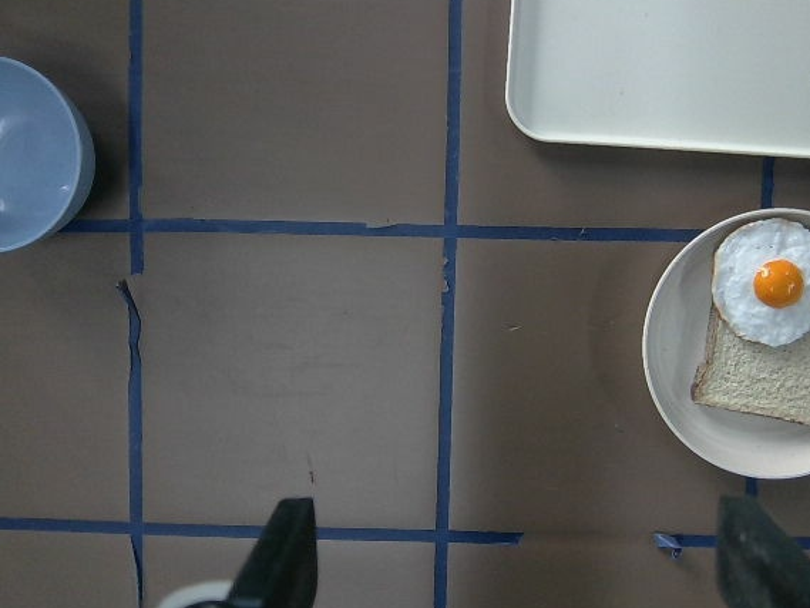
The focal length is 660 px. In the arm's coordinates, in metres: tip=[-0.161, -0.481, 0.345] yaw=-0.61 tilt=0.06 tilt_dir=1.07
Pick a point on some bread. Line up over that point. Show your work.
Bread: pixel (792, 382)
Where the gripper would land: (479, 329)
Error right in the picture ≈ 0.234 m
Error up in the picture ≈ -0.039 m
Picture right, in the arm's axes = (cos(yaw), sin(yaw)) = (cos(-0.61), sin(-0.61)) = (0.820, -0.573)
Picture up, in the arm's axes = (-sin(yaw), cos(yaw)) = (0.573, 0.820)
Move = error right * picture right + error up * picture up = 0.234 * (0.820, -0.573) + (-0.039) * (0.573, 0.820) = (0.170, -0.166) m
New position = tip + move = (-0.161, -0.481) + (0.170, -0.166) = (0.009, -0.647) m
Length of the move = sqrt(0.170^2 + (-0.166)^2) = 0.238 m
Already lined up (within 0.02 m)? 0.238 >= 0.02, so no
